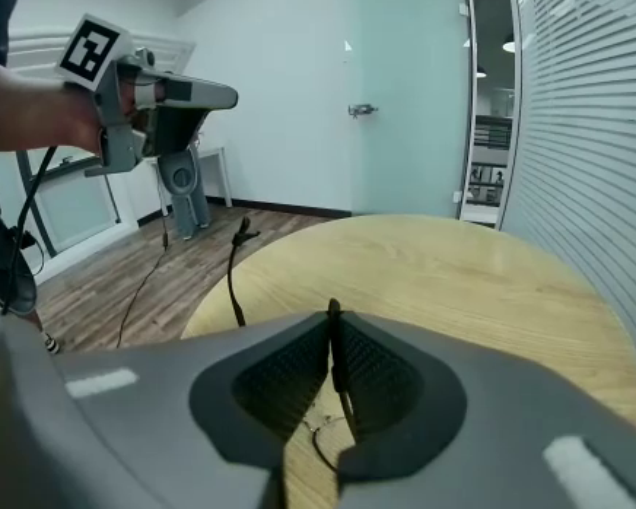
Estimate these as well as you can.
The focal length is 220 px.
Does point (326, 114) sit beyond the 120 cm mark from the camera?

Yes.

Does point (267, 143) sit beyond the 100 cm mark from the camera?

Yes.

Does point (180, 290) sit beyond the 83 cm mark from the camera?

Yes.

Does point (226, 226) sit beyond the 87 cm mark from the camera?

Yes.

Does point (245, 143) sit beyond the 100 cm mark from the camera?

Yes.

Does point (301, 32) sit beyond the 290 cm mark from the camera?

No.

